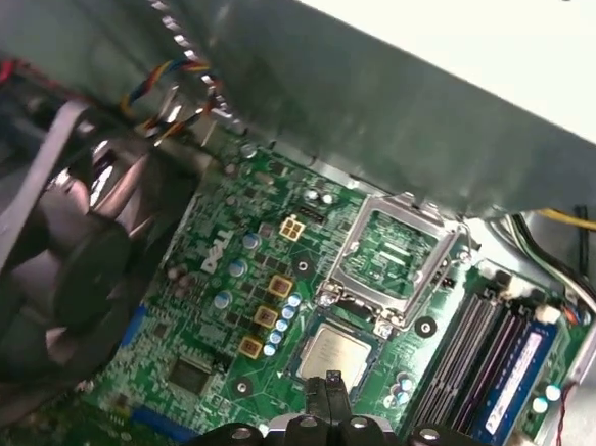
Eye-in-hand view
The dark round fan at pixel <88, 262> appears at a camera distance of 121 mm.
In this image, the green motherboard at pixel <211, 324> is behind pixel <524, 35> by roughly 141 mm.
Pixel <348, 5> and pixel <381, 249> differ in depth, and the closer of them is pixel <348, 5>.
